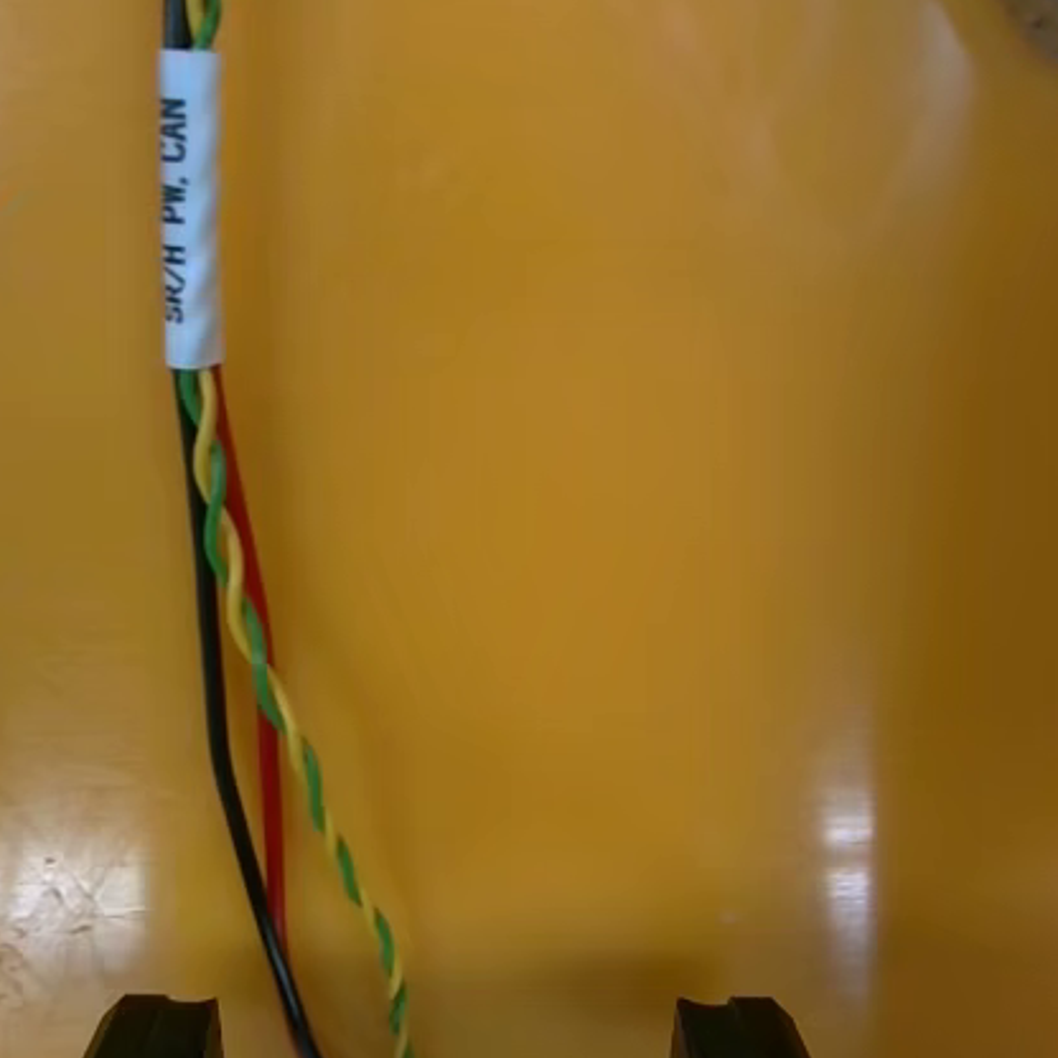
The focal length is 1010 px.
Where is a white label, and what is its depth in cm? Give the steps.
Pixel: (189, 212)
Opposite edges: (189, 49), (192, 367)
Apparent span = √((192 − 189)² + (367 − 49)²) = 318 px
Real span ≈ 2.4 cm
Distance = focal length × real span ÷ apparent span = 1010 × 2.4 ÷ 318 = 7.6 cm
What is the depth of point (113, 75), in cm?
8.1
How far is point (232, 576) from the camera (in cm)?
9.0
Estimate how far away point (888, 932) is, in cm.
10.7
